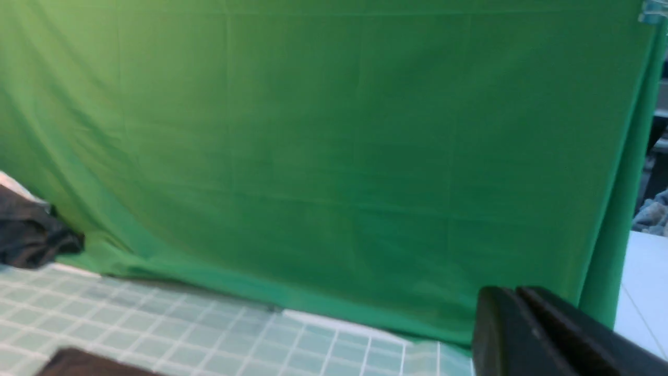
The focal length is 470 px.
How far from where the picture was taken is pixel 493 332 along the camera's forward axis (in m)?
0.089

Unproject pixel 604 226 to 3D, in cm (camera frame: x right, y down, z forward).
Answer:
(32.2, 3.7, 58.8)

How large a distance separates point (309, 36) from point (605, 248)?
1.493 feet

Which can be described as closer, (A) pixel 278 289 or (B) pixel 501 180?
(B) pixel 501 180

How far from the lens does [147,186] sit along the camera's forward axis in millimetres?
735

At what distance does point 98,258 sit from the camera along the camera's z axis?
78.6 centimetres

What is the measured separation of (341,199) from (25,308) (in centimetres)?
47.7

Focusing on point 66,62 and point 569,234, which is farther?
point 66,62

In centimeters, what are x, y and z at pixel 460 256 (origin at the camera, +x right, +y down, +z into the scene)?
(15.4, 7.9, 62.5)

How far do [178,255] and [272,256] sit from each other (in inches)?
6.57

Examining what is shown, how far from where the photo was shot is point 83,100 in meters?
0.729

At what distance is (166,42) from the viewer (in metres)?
0.654

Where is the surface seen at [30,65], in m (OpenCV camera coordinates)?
(-0.495, -0.207, 0.749)

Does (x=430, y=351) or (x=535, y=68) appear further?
(x=430, y=351)

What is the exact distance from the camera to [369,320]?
0.693 meters

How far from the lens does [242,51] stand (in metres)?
0.621

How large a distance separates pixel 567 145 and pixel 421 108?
0.559 feet

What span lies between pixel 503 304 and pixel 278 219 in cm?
60.8

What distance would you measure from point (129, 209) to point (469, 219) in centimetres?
53.3

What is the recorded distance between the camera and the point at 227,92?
0.648 metres

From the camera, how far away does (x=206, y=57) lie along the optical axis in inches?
25.27
